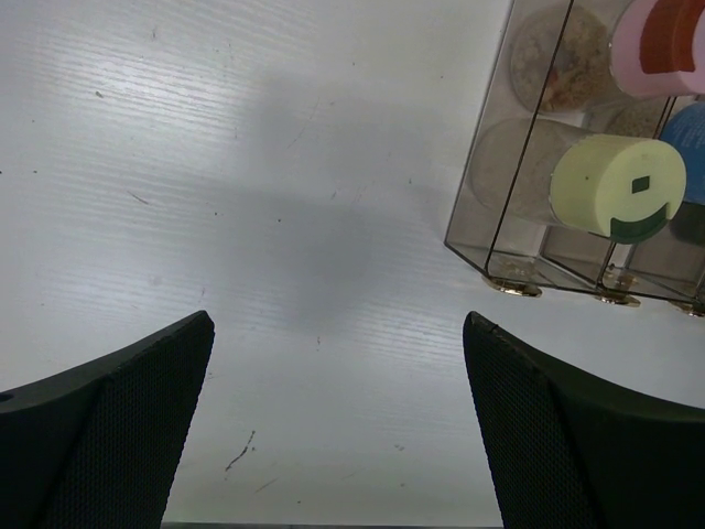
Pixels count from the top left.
Please report the distance between the lens and the pink-capped jar seen at 637,49. Give it in inches. Roughly is fine.
7

how far left or right do the fingers have to go to be in line with the pink-capped jar seen at 637,49
Give it in inches. Roughly is fine. Use signs: + is right.
5

